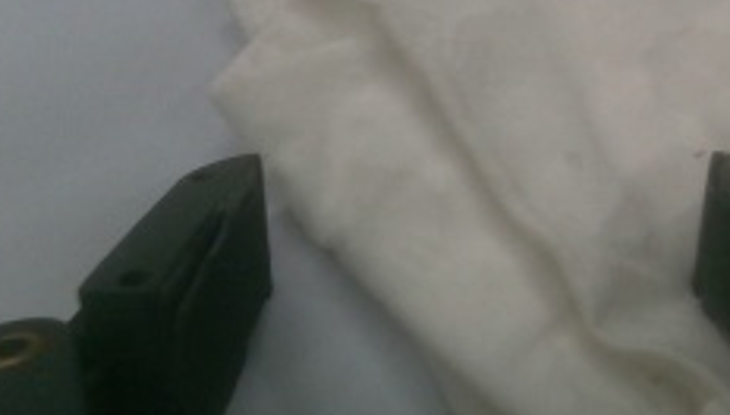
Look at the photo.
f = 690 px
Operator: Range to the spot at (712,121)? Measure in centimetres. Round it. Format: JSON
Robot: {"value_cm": 9}
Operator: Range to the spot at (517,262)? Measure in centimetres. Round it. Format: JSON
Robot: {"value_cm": 9}
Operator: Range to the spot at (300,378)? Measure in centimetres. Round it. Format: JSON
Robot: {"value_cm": 10}
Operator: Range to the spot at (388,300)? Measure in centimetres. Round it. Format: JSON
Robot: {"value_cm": 9}
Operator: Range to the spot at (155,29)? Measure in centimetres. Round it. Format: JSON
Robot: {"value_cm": 13}
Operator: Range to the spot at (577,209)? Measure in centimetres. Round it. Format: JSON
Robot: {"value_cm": 9}
